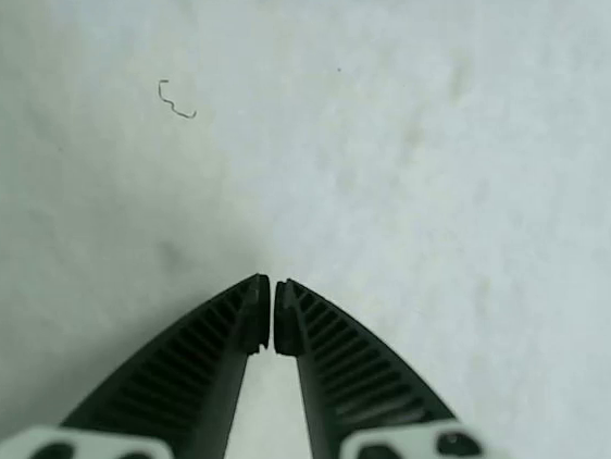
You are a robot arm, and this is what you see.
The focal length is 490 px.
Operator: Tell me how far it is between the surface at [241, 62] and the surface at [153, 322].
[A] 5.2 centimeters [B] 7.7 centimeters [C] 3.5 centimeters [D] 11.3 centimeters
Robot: B
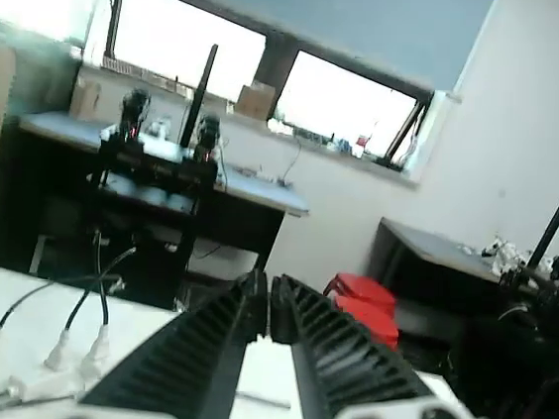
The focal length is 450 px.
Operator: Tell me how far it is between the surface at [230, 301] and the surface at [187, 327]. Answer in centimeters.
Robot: 1.4 centimeters
